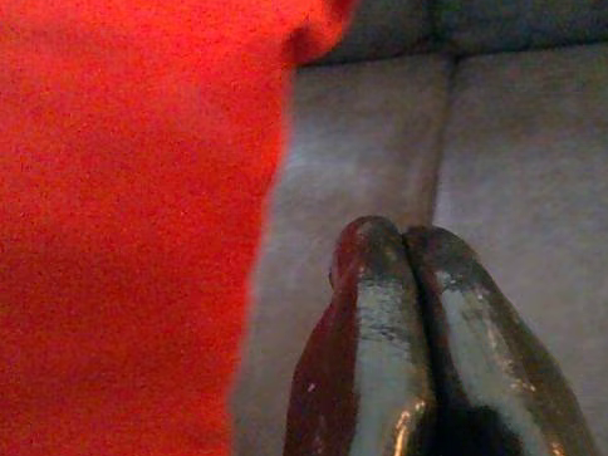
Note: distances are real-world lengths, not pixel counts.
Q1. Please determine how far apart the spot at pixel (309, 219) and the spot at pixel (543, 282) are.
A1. Best guess: 7.8 in.

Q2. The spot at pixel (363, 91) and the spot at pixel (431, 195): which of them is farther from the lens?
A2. My answer is the spot at pixel (363, 91).

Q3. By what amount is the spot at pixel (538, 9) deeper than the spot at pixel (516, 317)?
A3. It's 17.0 in farther away.

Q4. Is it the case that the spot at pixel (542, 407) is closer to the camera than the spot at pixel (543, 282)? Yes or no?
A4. Yes

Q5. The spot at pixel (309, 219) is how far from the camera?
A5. I'd say 17.6 in.

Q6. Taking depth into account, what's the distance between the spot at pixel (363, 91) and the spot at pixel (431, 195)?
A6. Around 6.8 in.

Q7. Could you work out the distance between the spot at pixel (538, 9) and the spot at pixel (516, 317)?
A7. roughly 21.1 in

